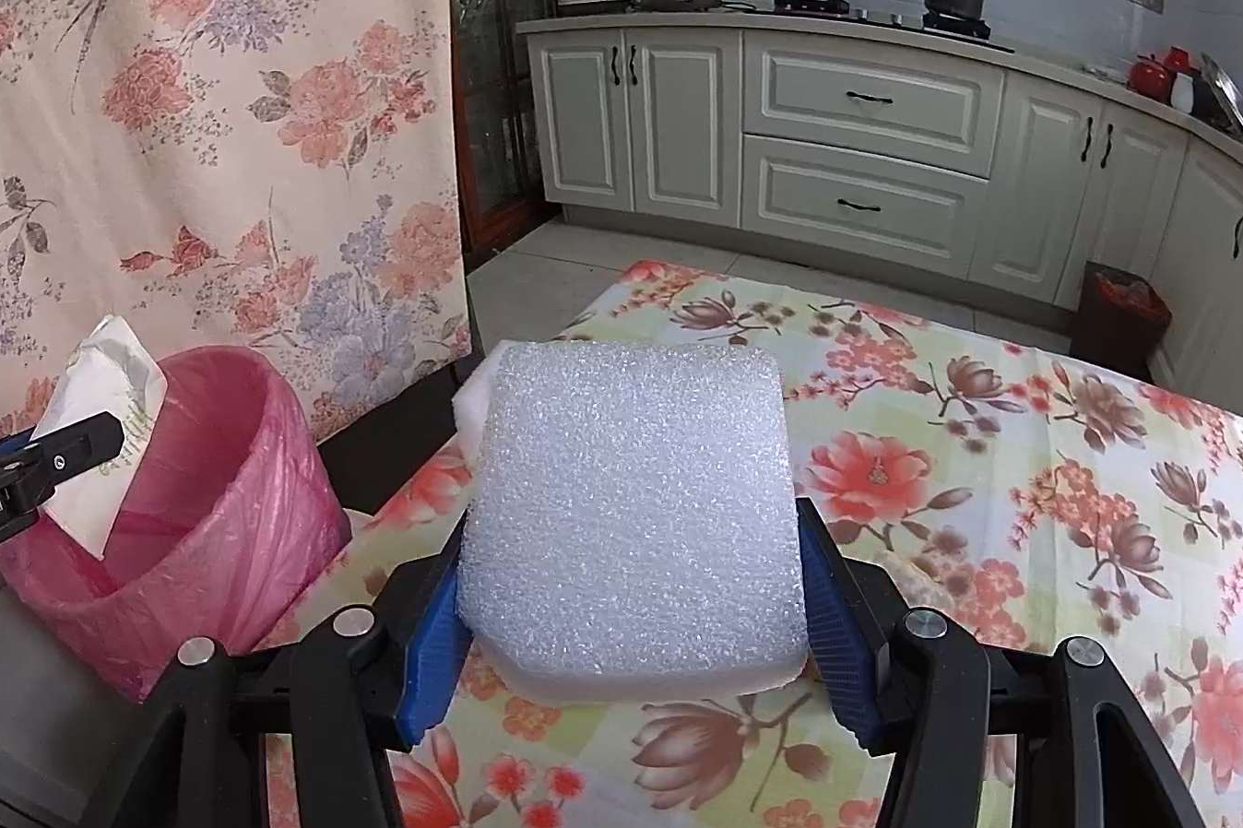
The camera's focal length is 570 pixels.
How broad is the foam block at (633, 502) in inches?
I'd estimate 2.3 inches.
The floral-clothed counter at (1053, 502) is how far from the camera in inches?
10.9 inches or so.
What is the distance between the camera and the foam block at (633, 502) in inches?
Depth: 3.8 inches.
